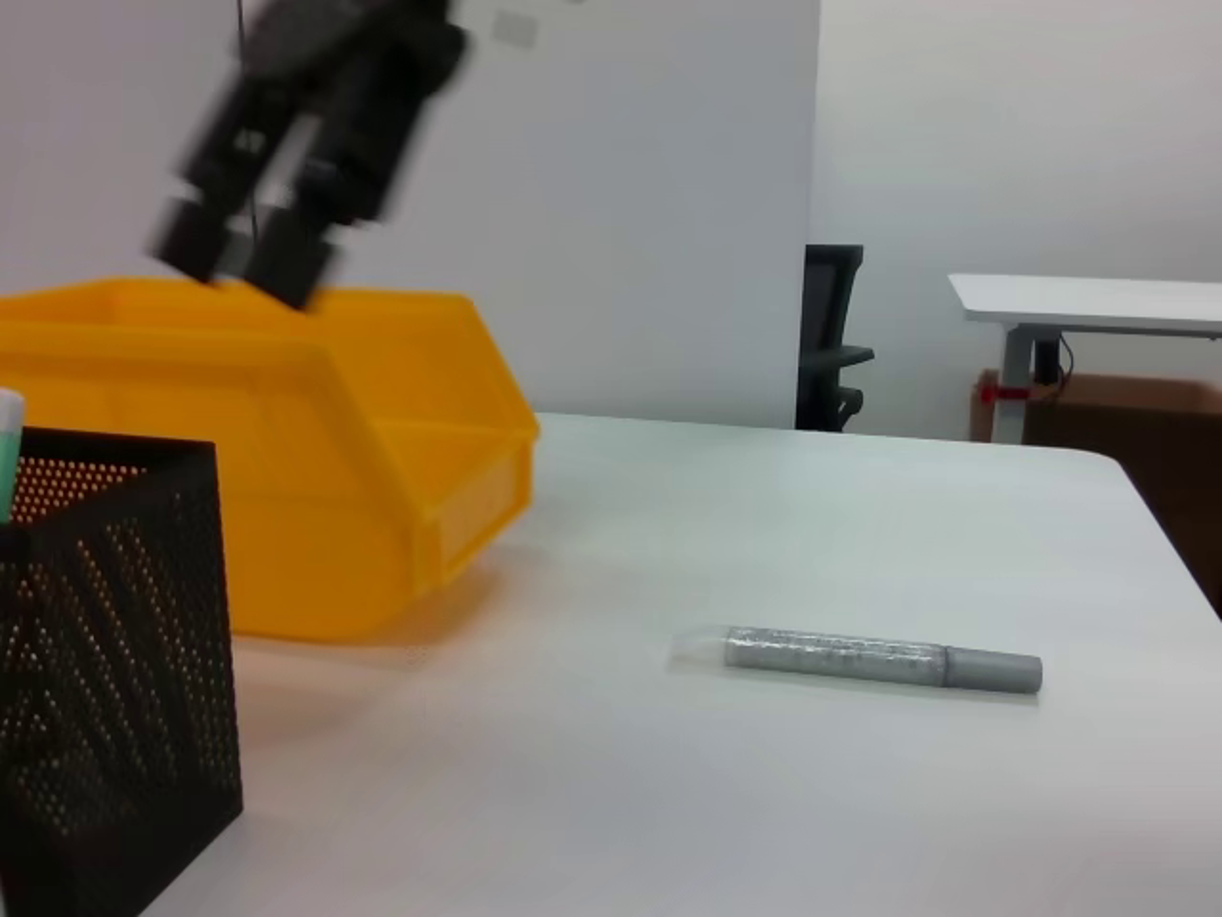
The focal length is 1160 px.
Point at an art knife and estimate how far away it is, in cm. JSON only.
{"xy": [879, 660], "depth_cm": 42.5}
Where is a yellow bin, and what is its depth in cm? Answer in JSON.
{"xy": [270, 449], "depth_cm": 42.1}
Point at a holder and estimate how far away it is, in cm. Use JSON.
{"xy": [105, 652], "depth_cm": 27.0}
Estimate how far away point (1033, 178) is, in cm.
257.1
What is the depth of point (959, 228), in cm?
262.8
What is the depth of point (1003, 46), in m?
2.519
